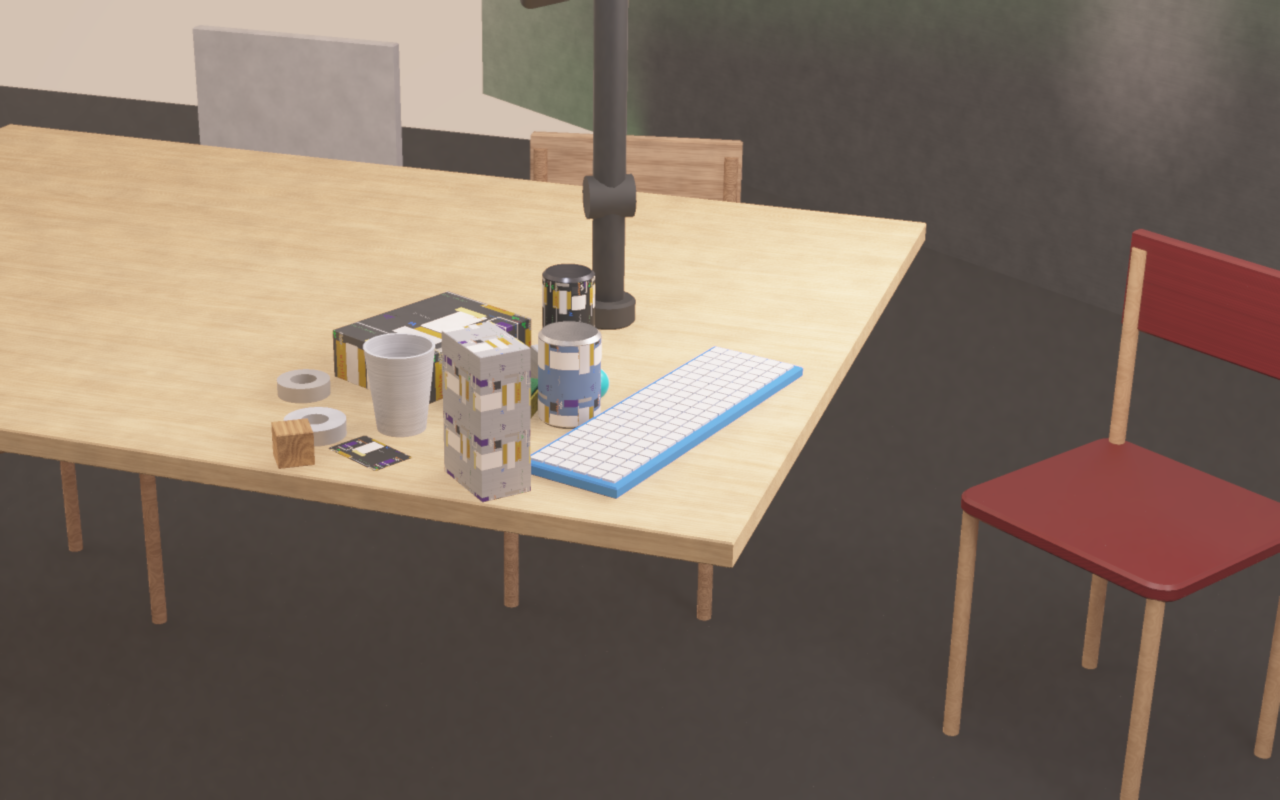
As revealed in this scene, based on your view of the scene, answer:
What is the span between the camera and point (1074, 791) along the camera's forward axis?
328.6 centimetres

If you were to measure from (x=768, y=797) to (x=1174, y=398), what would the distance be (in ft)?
6.91

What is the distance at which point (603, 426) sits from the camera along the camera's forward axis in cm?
225.9

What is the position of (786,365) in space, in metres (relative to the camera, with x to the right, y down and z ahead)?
(0.183, -0.043, 2.447)

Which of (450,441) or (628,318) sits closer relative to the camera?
(450,441)

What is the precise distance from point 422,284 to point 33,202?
0.74m

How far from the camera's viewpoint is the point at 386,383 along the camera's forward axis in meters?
2.23

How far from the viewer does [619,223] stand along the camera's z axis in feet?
8.40

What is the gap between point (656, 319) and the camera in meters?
2.64

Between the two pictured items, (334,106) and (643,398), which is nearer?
(643,398)

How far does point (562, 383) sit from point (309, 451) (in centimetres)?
30.2

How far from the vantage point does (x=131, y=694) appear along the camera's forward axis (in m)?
3.51

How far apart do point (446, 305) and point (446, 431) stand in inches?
14.85

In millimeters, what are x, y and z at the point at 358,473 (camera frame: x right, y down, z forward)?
(-312, 81, 2168)

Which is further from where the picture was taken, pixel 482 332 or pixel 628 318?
pixel 628 318

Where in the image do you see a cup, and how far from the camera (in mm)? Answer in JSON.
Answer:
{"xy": [400, 381], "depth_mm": 2225}

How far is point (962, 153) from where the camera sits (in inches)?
227.95

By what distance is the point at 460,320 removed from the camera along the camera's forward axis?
2443 millimetres
